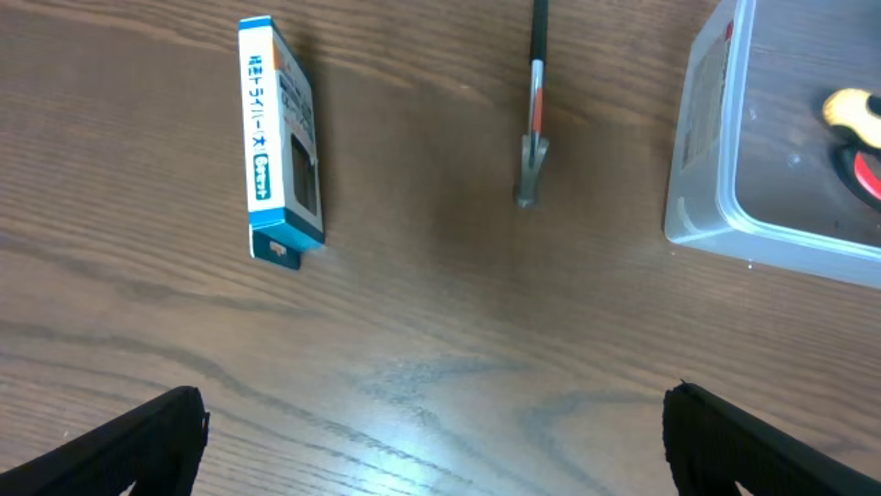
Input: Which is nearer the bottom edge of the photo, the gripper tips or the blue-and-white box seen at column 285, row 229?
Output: The gripper tips are nearer the bottom of the photo than the blue-and-white box seen at column 285, row 229.
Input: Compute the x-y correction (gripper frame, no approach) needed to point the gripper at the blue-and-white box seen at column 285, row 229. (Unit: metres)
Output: It's 0.091 metres to the left and 0.032 metres down.
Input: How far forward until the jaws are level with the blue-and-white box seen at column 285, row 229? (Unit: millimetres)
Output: Roughly 166 millimetres.
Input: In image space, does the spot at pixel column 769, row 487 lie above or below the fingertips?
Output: In the frame, the spot at pixel column 769, row 487 is below the fingertips.
